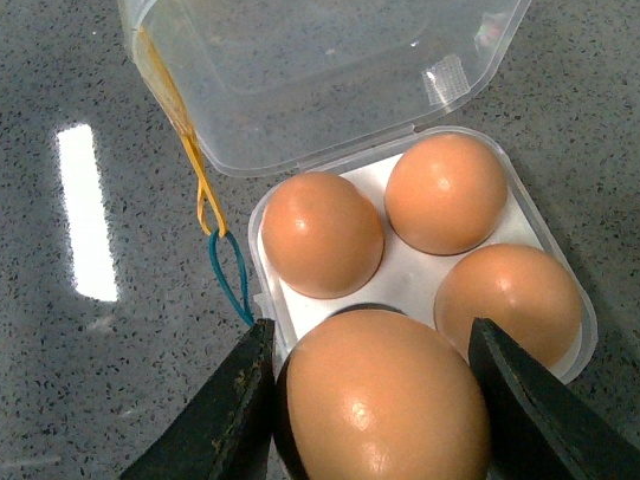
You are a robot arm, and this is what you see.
Depth reading at the point at column 335, row 386?
1: 1.1 cm
2: 2.2 cm
3: 4.2 cm
4: 8.2 cm
Answer: 4
Which would the camera see as farther away: the point at column 122, row 310 or the point at column 53, row 154?
1: the point at column 122, row 310
2: the point at column 53, row 154
Answer: 2
So how far away from us is the point at column 27, row 133 in this picture?
1: 24.3 cm
2: 16.9 cm
3: 34.9 cm
Answer: 1
In this picture, how far from the camera is the point at column 576, row 106?
1: 11.3 cm
2: 21.5 cm
Answer: 2
Could you estimate how far the point at column 605, row 324 is from the camera?
1: 17.8 cm
2: 37.3 cm
3: 8.5 cm
Answer: 1
Based on this photo, what's the distance between the point at column 27, row 133 and the point at column 131, row 91?
1: 1.9 cm
2: 5.8 cm
3: 1.1 cm
4: 3.3 cm
Answer: 2
